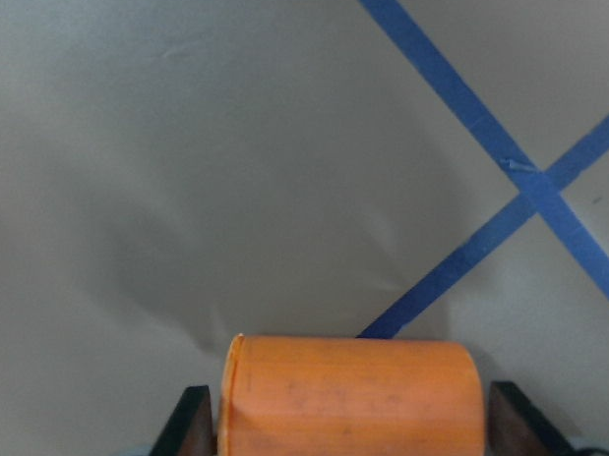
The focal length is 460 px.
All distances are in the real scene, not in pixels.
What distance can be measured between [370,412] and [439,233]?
7.1 centimetres

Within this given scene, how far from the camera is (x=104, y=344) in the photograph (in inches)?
7.14

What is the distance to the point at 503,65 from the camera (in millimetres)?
160

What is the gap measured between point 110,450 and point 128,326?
0.056 meters

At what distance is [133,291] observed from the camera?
0.177m

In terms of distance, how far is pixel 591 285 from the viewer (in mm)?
174

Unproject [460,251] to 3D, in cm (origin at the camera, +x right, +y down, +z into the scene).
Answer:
(5.9, 0.9, 17.2)

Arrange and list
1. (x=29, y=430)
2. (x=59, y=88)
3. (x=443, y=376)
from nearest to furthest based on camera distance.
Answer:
(x=443, y=376) < (x=59, y=88) < (x=29, y=430)

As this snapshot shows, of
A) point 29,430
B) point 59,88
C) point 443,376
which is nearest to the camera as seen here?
point 443,376

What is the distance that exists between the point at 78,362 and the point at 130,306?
0.033m

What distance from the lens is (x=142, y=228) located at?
0.173m

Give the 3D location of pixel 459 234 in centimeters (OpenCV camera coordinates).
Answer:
(5.9, 0.2, 17.1)

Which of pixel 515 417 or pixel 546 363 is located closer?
pixel 515 417

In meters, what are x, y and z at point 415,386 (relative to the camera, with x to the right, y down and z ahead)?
(0.035, 0.050, 0.141)

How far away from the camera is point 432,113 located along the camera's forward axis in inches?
6.44

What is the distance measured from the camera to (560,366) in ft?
0.591

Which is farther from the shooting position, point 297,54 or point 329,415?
point 297,54

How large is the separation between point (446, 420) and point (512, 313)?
0.197ft

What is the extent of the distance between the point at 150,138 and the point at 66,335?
8.6cm

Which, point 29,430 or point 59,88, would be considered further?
point 29,430

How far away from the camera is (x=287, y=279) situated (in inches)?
6.91

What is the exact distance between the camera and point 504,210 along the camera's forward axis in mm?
169
